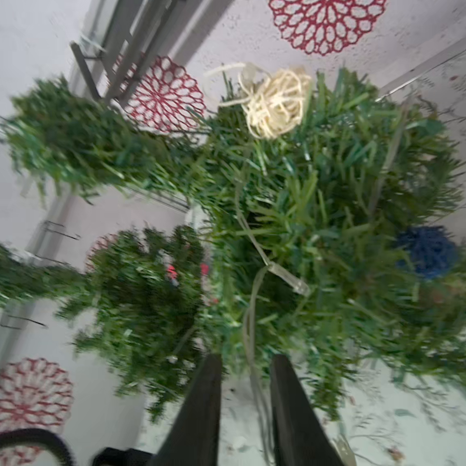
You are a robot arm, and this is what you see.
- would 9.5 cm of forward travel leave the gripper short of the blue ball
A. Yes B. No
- B. No
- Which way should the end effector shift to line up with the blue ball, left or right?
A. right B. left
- A. right
